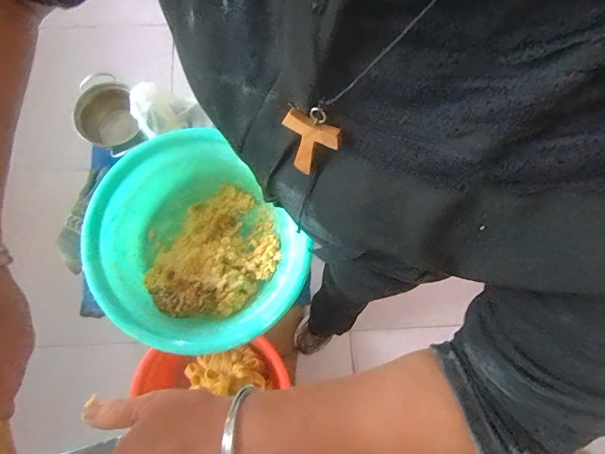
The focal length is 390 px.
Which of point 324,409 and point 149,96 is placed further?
point 149,96

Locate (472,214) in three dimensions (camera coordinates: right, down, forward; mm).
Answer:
(78, -6, 186)

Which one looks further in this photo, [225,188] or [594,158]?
[225,188]

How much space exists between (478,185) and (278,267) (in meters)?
0.702

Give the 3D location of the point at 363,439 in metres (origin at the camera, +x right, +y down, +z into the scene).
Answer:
(0.041, 0.142, 0.268)

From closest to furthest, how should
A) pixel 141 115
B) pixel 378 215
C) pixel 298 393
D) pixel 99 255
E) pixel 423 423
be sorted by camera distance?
pixel 378 215
pixel 423 423
pixel 298 393
pixel 99 255
pixel 141 115

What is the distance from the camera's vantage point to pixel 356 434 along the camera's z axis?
0.270 meters

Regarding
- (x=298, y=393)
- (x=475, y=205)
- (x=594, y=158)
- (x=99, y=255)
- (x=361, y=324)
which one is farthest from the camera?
(x=361, y=324)

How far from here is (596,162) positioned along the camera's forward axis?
142mm

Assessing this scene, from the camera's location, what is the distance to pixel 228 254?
0.864m

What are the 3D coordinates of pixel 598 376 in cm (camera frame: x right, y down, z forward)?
(14.5, 7.3, 20.1)

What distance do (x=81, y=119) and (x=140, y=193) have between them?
9.68 inches

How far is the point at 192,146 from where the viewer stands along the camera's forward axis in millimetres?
816

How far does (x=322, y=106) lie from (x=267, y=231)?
28.54 inches

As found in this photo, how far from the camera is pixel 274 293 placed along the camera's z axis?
805 millimetres

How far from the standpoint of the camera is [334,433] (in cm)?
27.3

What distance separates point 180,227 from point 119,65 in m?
0.439

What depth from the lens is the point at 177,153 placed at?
0.816 meters

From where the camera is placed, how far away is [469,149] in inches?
6.50

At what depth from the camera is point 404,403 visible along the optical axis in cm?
27.8

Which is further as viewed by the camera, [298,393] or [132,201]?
[132,201]

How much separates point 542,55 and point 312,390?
0.256m

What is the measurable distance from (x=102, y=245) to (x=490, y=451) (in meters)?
0.702
